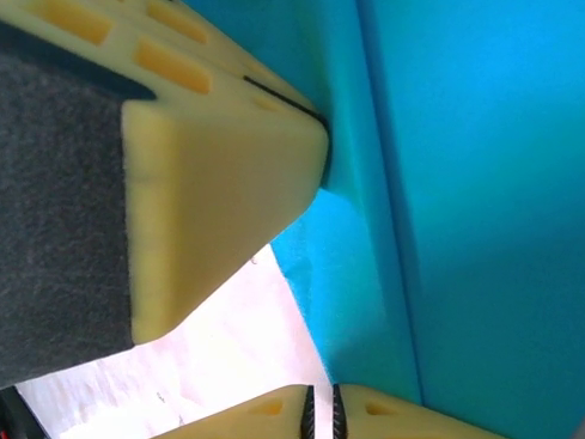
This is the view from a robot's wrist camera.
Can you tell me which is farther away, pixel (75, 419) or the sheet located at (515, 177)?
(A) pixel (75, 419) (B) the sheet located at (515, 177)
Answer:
A
